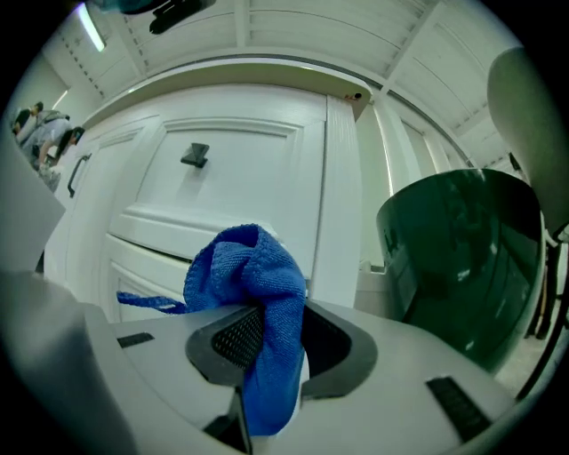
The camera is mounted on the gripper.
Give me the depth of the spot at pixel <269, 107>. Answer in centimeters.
16.0 centimeters
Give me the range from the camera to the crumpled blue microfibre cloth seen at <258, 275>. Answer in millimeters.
82 millimeters
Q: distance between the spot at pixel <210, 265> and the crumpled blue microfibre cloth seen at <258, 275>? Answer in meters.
0.047 meters
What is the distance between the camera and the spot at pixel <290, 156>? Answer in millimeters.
151 millimeters
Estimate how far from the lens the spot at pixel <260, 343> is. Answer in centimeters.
8.4 centimeters
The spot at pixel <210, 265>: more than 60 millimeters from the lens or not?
Yes
